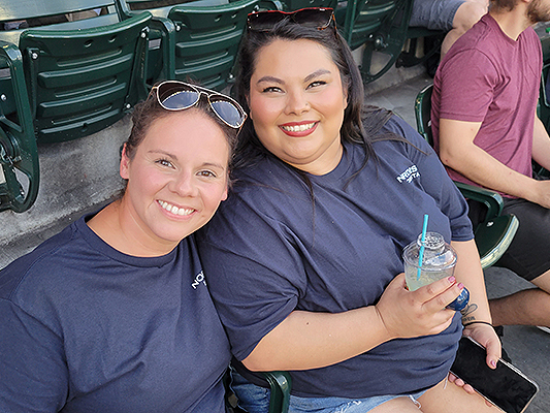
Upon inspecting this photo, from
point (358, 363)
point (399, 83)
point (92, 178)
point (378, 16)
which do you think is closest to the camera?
point (358, 363)

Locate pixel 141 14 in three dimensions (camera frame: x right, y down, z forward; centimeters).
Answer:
(-58, -84, 253)

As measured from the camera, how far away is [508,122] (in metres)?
2.49

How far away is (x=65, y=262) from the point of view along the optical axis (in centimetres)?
123

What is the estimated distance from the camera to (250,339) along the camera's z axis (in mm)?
1405

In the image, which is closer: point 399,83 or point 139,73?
point 139,73

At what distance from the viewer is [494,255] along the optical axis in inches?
84.1

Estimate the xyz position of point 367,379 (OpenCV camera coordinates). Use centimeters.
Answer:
(25, 47, 157)

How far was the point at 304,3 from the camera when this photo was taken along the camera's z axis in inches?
142

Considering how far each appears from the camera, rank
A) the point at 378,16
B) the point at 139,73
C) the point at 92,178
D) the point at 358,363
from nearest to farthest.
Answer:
the point at 358,363 < the point at 139,73 < the point at 92,178 < the point at 378,16

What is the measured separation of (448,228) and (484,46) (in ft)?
2.97

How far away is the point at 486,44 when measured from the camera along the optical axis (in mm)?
2355

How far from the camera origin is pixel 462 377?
183cm

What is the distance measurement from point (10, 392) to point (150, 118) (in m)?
0.65

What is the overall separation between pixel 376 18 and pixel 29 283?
3.58m

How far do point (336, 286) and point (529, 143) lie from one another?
5.12 ft

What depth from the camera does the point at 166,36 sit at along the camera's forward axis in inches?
106

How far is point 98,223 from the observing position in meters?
1.33

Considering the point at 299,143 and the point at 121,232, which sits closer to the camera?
the point at 121,232

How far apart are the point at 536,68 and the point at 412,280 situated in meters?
1.61

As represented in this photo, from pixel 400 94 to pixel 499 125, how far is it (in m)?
2.81

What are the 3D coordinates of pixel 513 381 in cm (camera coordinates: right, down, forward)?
(73, 53, 177)

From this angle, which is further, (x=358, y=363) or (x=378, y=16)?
(x=378, y=16)
